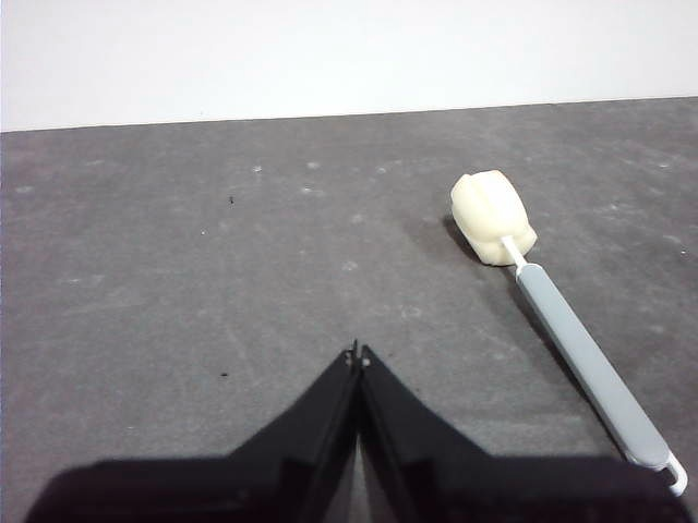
what is distance of point column 646, row 335 to the camera
[A] 8.2 inches
[B] 12.8 inches
B
Compute the depth of point column 434, row 63 in camera coordinates.
[A] 15.5 inches
[B] 28.7 inches
[C] 98.6 inches
[D] 53.2 inches
B
Compute the depth of point column 632, row 413 in camera coordinates.
[A] 9.9 inches
[B] 20.2 inches
A
What is the distance between the camera and point column 410, row 31?
[A] 43.2 inches
[B] 27.5 inches
B
Is point column 136, row 70 less than 42 inches away from where the picture was taken?
[A] No
[B] Yes
B
